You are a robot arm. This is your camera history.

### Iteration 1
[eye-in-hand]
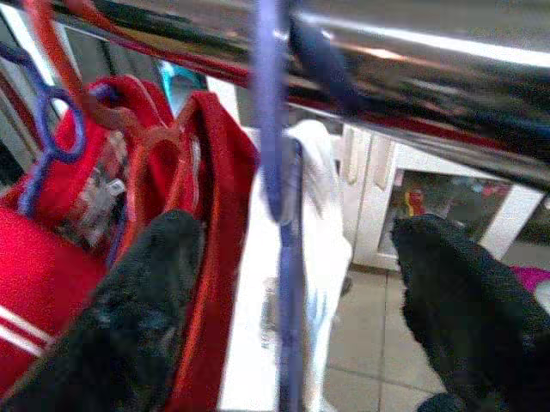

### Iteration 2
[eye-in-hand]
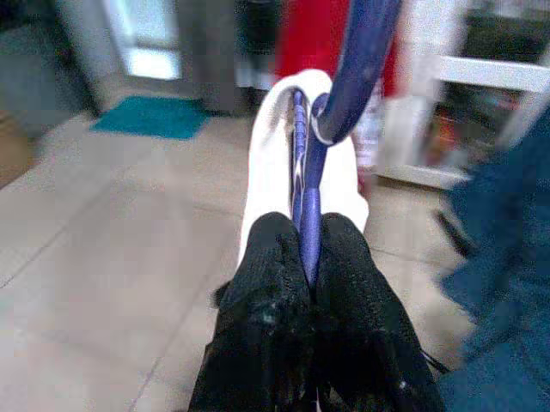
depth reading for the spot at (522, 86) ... 90 cm
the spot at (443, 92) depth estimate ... 99 cm
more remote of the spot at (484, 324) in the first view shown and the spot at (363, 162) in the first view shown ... The spot at (363, 162) in the first view shown
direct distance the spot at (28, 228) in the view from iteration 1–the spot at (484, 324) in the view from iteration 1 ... 18 cm
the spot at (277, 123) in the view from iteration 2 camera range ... 15 cm
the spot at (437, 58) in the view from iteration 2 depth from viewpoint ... 92 cm
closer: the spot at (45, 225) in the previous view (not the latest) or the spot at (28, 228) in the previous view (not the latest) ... The spot at (28, 228) in the previous view (not the latest)
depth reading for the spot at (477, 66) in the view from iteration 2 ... 90 cm
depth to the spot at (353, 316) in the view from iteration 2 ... 6 cm
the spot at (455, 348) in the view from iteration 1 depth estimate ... 7 cm
